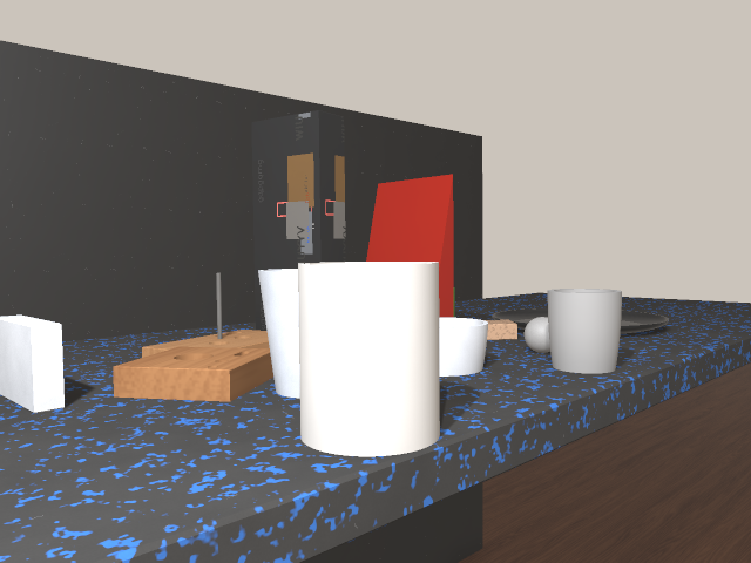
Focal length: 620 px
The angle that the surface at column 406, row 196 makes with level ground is 78 degrees.
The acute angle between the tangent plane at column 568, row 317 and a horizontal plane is 88 degrees.
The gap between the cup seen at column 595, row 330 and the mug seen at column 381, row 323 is 7 in.
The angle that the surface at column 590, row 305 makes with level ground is 89 degrees.
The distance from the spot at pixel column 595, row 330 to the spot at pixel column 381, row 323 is 10 in.
